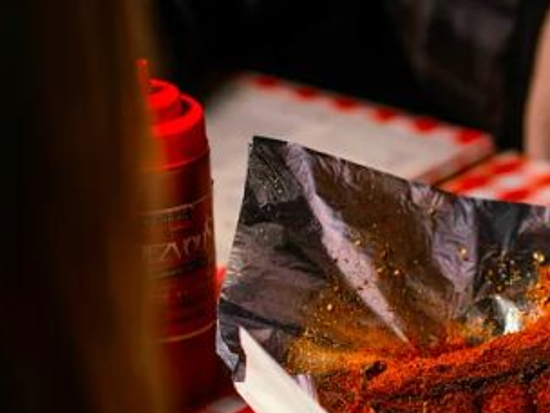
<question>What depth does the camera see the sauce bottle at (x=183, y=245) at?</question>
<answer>Looks like 1127mm.</answer>
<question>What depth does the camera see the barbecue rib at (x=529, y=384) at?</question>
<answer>Looks like 1125mm.</answer>
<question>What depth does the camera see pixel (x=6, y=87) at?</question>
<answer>Looks like 733mm.</answer>
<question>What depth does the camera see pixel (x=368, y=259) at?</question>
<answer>Looks like 1203mm.</answer>
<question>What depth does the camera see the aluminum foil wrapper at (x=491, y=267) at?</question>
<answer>Looks like 1228mm.</answer>
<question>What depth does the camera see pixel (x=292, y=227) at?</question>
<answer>Looks like 1191mm.</answer>
